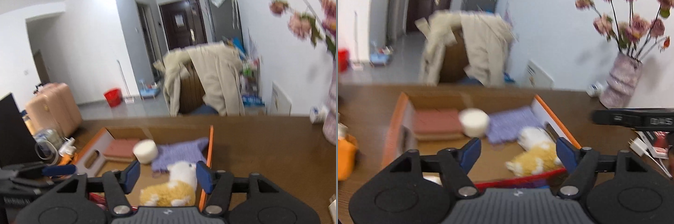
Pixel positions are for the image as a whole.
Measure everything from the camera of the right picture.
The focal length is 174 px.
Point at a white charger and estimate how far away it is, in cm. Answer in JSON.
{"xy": [640, 147], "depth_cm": 42.4}
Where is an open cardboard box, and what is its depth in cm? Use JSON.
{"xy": [552, 116], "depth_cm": 38.5}
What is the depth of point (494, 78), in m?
1.045
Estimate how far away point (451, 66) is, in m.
0.965
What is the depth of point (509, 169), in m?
0.289
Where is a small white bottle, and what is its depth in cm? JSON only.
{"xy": [594, 89], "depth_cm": 72.0}
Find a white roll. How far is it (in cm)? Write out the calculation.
Location: (474, 122)
Edges: (460, 123), (489, 123)
Size in pixels = 489 − 460 = 29 px
Actual size ≈ 6.2 cm
Distance = focal length × actual size ÷ size in pixels = 174 × 6.2 ÷ 29 = 37.2 cm
